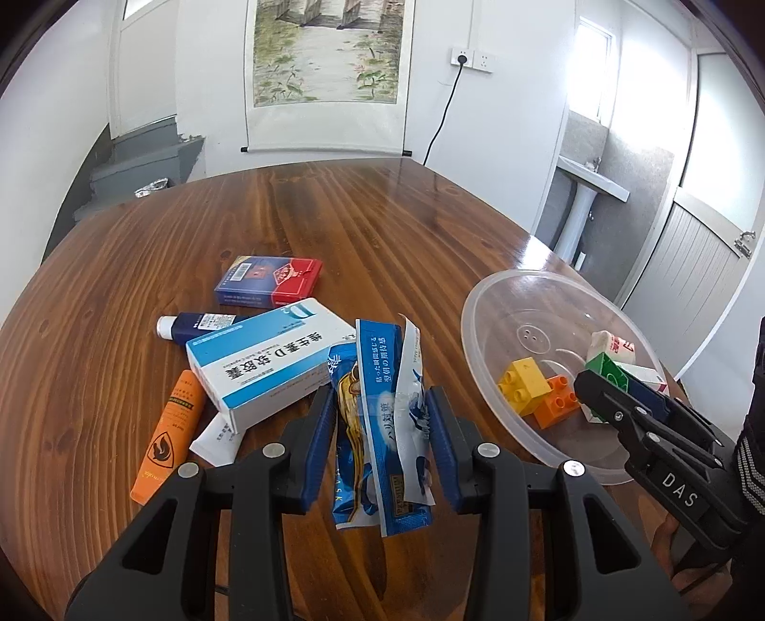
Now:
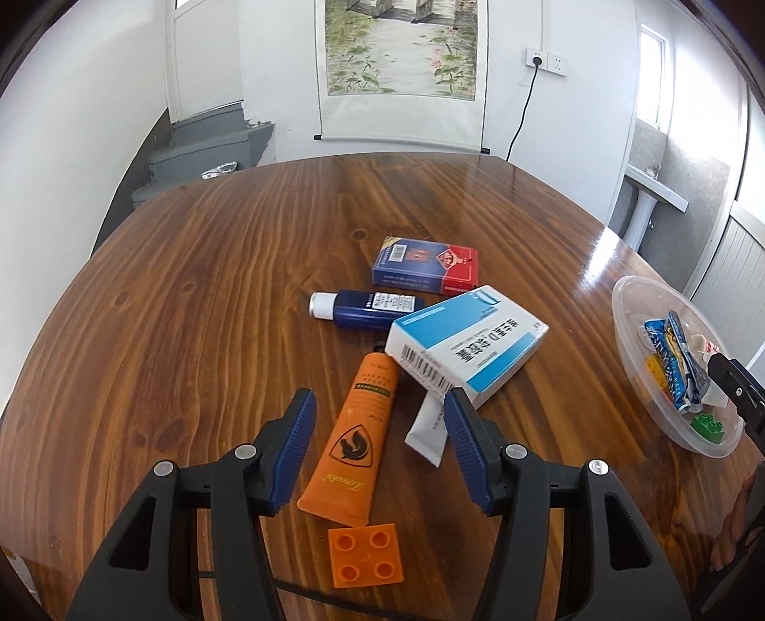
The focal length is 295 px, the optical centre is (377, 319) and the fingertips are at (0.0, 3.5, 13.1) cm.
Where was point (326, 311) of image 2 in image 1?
[167, 333]
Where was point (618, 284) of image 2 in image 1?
[485, 282]
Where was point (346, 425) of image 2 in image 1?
[157, 432]
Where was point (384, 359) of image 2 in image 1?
[190, 376]
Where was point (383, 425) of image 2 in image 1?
[185, 433]
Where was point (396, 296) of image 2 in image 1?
[219, 316]
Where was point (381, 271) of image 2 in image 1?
[221, 291]
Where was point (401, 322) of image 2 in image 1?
[192, 343]
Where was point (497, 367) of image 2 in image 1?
[266, 384]
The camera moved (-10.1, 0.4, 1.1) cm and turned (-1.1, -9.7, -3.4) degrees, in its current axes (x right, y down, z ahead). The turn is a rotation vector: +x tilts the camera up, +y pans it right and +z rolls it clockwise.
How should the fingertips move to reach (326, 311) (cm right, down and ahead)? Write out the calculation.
In image 1: (167, 333)
Lens distortion: too large to triangulate
Depth by eye ≈ 21.6 cm
Right of the camera = (x − centre x) × depth / focal length = (326 − 377) × 21.6 / 295 = -3.7 cm
Down from the camera = (y − centre y) × depth / focal length = (311 − 319) × 21.6 / 295 = -0.6 cm
Offset = (right, down, depth) − fingertips = (-3.7, -0.6, 21.6) − (0.0, 3.5, 13.1) = (-3.7, -4.1, 8.5) cm
Is that point where the fingertips would close? no
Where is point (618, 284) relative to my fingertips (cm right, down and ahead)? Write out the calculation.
In image 1: (485, 282)
Lens distortion: too large to triangulate
Depth by eye ≈ 21.8 cm
Right of the camera ≈ 23.9 cm
Down from the camera ≈ -3.4 cm
Offset = (right, down, depth) − fingertips = (23.9, -3.4, 21.8) − (0.0, 3.5, 13.1) = (23.9, -6.9, 8.7) cm
Is that point where the fingertips would close? no
